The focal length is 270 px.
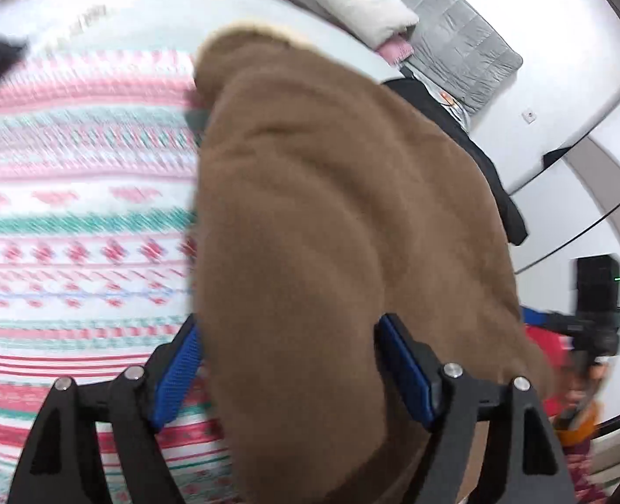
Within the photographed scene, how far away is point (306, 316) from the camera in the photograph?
9.5 cm

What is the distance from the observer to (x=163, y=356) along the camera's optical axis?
7.6cm

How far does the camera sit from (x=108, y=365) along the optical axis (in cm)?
11.1

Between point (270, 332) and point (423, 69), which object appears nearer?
point (270, 332)

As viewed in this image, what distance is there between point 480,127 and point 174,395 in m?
2.07

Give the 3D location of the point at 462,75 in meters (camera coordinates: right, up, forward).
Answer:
(0.968, 1.092, 1.211)

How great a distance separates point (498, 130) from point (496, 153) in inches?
7.09

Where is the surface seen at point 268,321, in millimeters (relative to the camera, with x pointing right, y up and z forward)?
(-15, -25, 95)

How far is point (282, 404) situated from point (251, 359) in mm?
20

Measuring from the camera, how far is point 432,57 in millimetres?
1192

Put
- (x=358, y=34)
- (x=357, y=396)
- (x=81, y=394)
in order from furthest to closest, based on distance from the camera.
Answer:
(x=358, y=34) → (x=357, y=396) → (x=81, y=394)

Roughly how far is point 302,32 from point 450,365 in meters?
0.98

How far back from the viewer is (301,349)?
0.299 ft

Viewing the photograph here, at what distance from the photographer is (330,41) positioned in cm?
77.5

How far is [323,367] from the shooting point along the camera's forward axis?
0.09 metres

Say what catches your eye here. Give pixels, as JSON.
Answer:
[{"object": "brown coat", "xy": [345, 234]}]

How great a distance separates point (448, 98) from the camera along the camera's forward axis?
1315mm

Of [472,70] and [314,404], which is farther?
[472,70]
